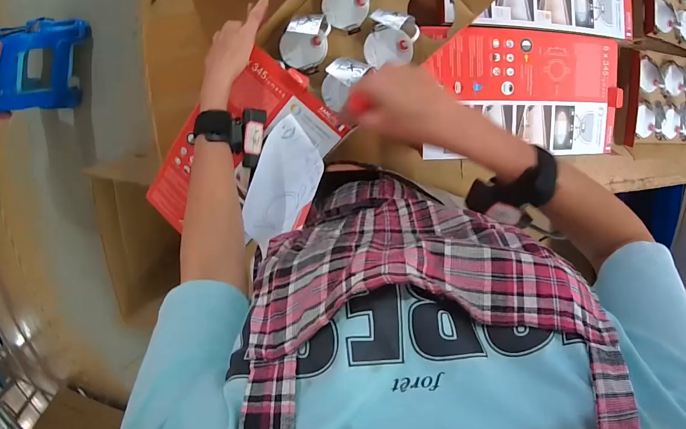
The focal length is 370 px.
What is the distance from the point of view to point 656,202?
1.03 metres

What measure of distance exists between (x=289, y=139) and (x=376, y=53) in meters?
0.15

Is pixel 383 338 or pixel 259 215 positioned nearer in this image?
pixel 383 338

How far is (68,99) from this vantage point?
116.6 cm

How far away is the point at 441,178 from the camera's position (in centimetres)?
54.9

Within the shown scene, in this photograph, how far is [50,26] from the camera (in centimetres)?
88.2

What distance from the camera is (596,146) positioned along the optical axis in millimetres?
454

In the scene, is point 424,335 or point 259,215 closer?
point 424,335

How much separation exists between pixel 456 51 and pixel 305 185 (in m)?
0.26

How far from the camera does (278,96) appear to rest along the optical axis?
432mm

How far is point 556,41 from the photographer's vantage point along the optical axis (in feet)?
1.31

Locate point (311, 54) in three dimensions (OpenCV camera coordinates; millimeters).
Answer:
(-42, -200, 429)

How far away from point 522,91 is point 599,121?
14.5 cm

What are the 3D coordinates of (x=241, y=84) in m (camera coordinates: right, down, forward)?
(-0.137, -0.169, 0.453)

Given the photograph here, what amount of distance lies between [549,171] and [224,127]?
12.70 inches

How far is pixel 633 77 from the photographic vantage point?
42.5 cm

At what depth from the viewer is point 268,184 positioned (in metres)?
0.47

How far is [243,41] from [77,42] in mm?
1210

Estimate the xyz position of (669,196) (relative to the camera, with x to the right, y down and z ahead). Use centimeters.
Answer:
(120.9, -1.2, 95.8)

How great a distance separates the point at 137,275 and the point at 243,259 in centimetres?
104.2
